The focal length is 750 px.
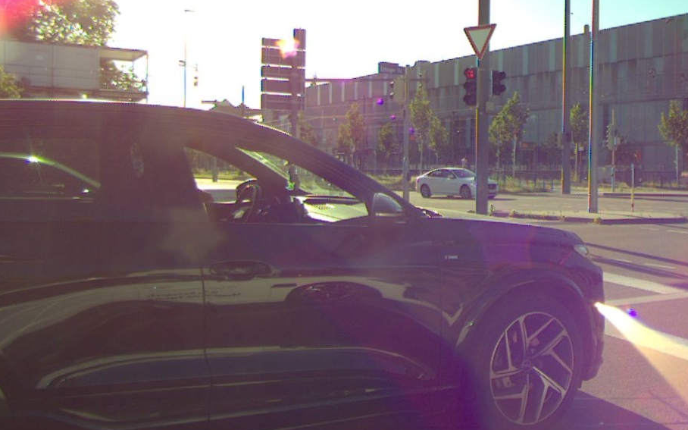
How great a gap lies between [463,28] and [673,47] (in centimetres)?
6708

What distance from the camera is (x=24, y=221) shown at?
3016 mm

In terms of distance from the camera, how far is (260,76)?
3306cm

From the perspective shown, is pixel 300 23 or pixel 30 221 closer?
pixel 30 221

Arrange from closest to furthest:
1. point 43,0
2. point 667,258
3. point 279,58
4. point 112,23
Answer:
point 667,258
point 279,58
point 112,23
point 43,0

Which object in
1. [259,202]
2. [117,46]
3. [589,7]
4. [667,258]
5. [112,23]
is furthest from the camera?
[112,23]

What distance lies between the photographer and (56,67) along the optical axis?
47053mm

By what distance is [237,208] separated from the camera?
4614mm

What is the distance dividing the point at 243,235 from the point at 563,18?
37563 millimetres

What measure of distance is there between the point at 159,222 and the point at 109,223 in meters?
0.19

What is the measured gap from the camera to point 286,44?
109 ft

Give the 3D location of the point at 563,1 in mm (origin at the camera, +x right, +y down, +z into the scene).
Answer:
(11868, -11103, 38708)

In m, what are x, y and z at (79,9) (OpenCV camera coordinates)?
(-22.07, -16.78, 65.59)

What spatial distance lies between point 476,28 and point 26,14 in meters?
58.6

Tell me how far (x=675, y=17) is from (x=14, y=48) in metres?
61.1

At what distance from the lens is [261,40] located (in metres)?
32.9

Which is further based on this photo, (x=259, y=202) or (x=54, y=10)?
(x=54, y=10)

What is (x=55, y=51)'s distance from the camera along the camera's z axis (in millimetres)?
46968

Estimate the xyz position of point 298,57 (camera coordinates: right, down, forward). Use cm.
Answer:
(-195, -678, 3345)

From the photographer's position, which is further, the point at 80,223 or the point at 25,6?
the point at 25,6

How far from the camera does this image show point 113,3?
6894 centimetres

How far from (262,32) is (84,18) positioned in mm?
39314

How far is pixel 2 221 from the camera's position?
120 inches
